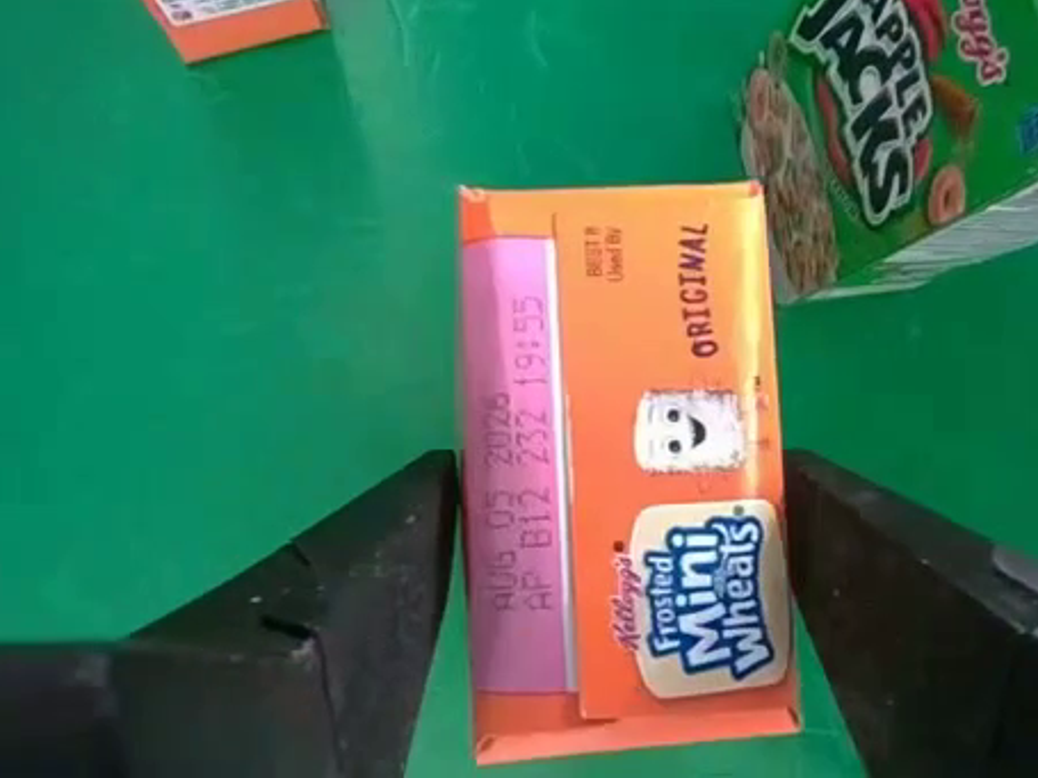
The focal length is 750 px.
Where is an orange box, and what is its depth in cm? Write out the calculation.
Location: (231, 3)
Endpoints: (149, 10), (322, 10)
Apparent span = 322 - 149 = 173 px
Actual span ≈ 4.5 cm
Distance = focal length × actual span / apparent span = 750 × 4.5 / 173 = 19.5 cm
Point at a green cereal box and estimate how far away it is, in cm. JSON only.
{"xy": [986, 94], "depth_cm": 12.5}
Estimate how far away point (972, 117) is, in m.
0.129
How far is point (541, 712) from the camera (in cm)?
8.8
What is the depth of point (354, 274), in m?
0.212
